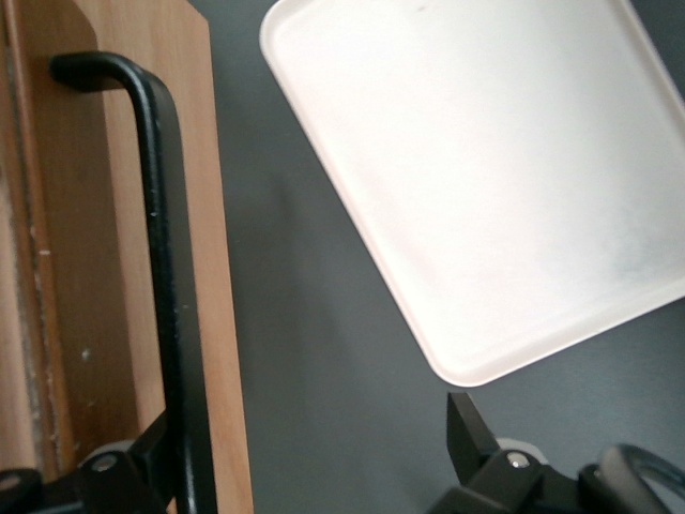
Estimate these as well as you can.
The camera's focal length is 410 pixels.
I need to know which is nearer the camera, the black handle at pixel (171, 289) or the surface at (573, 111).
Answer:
The black handle at pixel (171, 289)
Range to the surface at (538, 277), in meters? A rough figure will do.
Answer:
0.36 m
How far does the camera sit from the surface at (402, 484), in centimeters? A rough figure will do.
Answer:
40 cm
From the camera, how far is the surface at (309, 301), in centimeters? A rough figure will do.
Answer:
40 cm
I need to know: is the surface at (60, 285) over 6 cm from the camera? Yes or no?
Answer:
Yes
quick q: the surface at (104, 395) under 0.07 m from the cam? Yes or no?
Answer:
No
